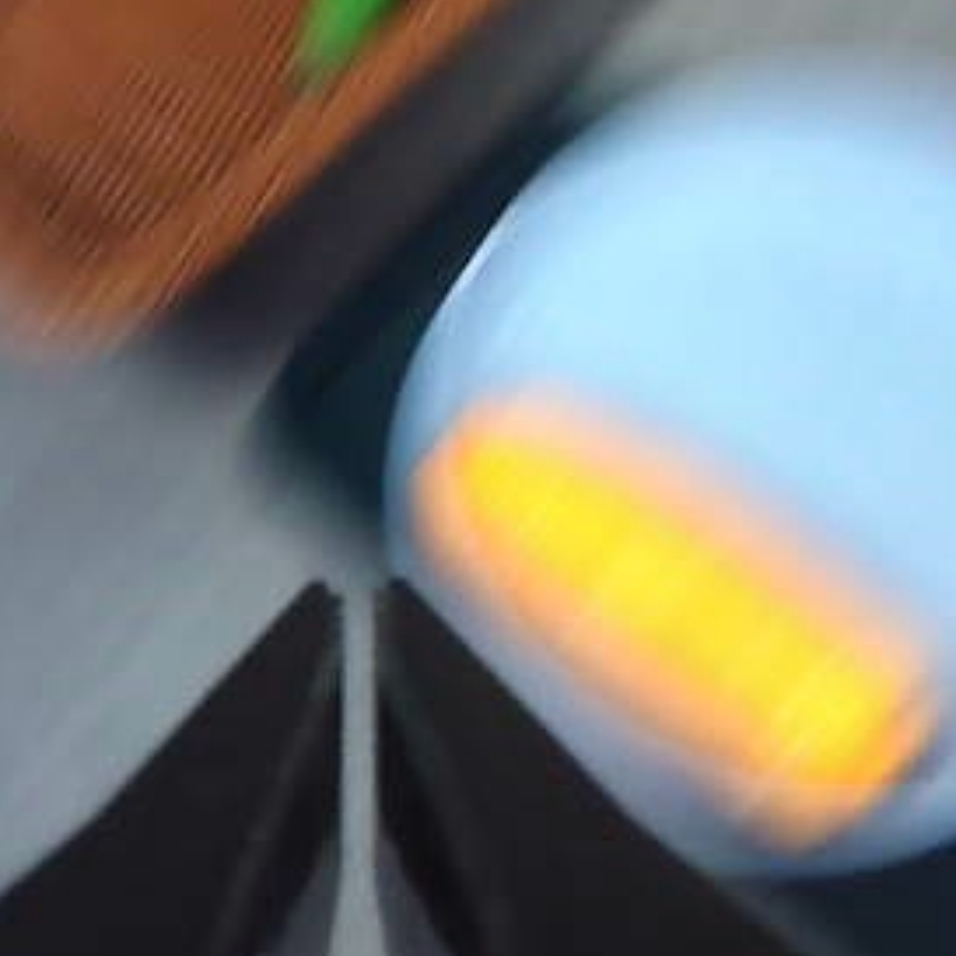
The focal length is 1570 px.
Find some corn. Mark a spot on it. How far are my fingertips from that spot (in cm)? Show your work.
Where the fingertips would meet: pixel (362, 626), depth ≈ 12.3 cm
Corn: pixel (674, 614), depth ≈ 37.7 cm
Forward = object depth - fingertip depth = 37.7 - 12.3 = 25.4 cm
Right of the fingertips ≈ 7.6 cm
Down from the fingertips ≈ 5.8 cm
Total distance = sqrt(forward^2 + right^2 + down^2) = sqrt(25.4^2 + 7.6^2 + 5.8^2) = 27.1 cm
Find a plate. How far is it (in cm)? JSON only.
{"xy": [919, 292], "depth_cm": 46.1}
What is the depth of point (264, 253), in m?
0.509
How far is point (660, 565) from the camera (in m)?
0.386
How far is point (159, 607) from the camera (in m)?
0.443
